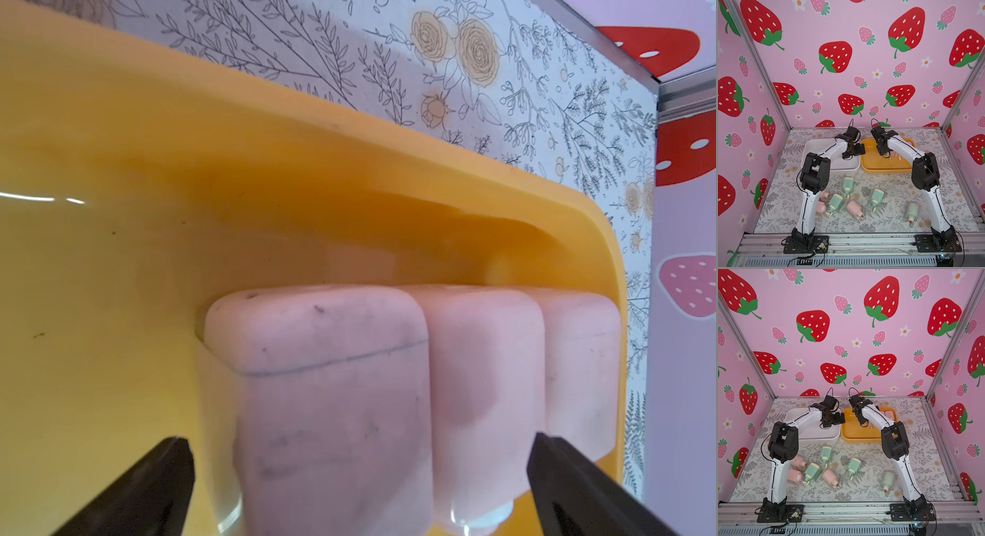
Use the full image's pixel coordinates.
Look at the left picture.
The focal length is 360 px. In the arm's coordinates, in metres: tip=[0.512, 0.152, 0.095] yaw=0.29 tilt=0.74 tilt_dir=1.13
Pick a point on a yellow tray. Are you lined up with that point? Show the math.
Yellow tray: at (20, 305)
Going straight down, the gripper lands at: (361, 462)
Error right in the image ≈ -0.085 m
Error up in the image ≈ 0.037 m
Image right, in the arm's axes = (cos(yaw), sin(yaw)) = (cos(0.29), sin(0.29)) = (0.958, 0.286)
Image up, in the arm's axes = (-sin(yaw), cos(yaw)) = (-0.286, 0.958)
Move = error right × image right + error up × image up = -0.085 × (0.958, 0.286) + 0.037 × (-0.286, 0.958) = (-0.092, 0.011) m
Target = tip + move = (0.512, 0.152) + (-0.092, 0.011) = (0.420, 0.163) m
Length of the move = √((-0.092)² + 0.011²) = 0.093 m
Lined up (within 0.02 m)? 0.093 ≥ 0.02, so no
